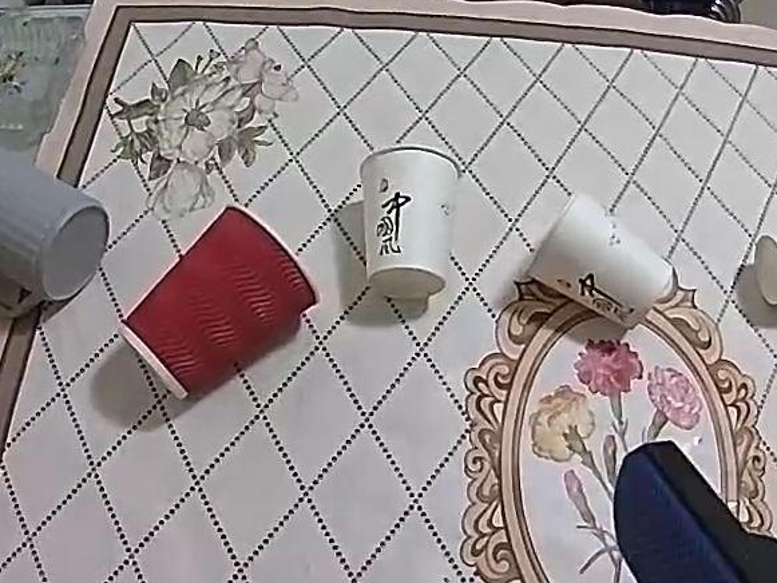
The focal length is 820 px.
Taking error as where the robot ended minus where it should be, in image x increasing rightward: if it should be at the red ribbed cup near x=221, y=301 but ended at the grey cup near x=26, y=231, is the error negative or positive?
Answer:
negative
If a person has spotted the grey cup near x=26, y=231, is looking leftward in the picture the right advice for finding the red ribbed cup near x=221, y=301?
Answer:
no
